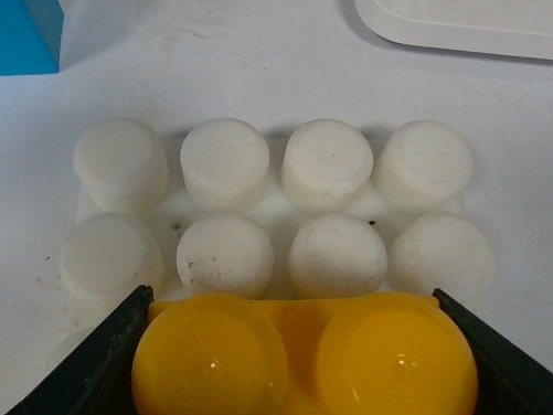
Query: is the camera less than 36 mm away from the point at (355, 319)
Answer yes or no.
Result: No.
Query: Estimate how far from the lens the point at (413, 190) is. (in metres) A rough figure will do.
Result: 0.14
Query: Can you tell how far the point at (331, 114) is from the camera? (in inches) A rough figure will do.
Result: 7
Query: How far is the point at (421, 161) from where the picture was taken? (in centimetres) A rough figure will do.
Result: 14
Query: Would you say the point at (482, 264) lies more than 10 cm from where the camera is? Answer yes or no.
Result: Yes.
